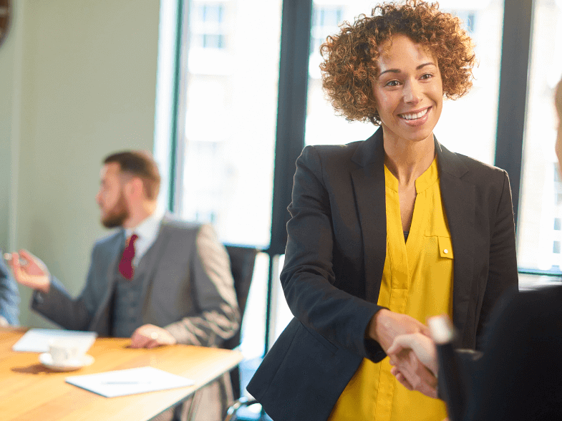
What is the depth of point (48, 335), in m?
2.555
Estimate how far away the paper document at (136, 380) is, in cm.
203.7
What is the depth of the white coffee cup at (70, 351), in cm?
214.5
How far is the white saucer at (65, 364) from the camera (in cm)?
214.1
